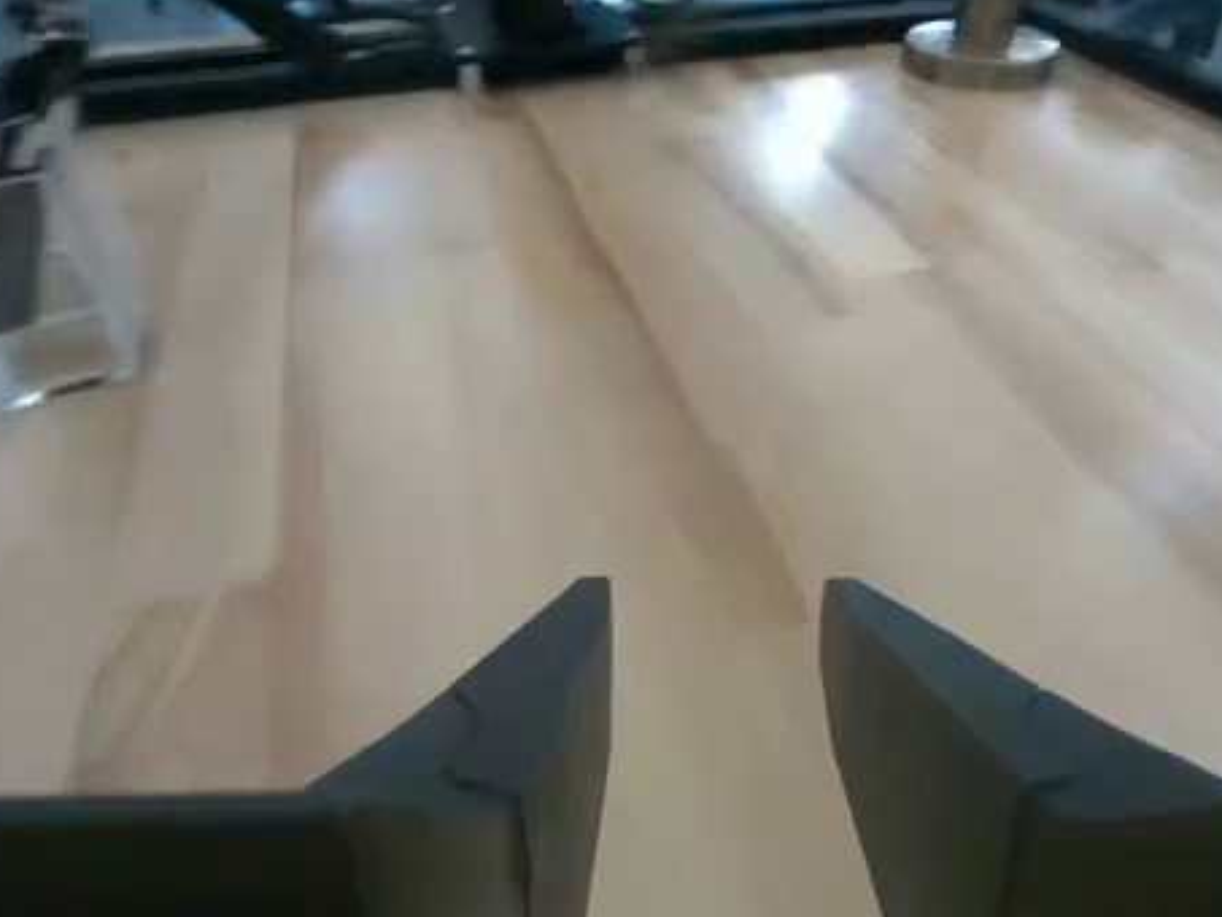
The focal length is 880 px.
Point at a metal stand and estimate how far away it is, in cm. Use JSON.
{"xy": [983, 52], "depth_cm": 56.0}
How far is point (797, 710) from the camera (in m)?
0.22
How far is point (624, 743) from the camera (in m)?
0.21
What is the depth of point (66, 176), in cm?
29.9
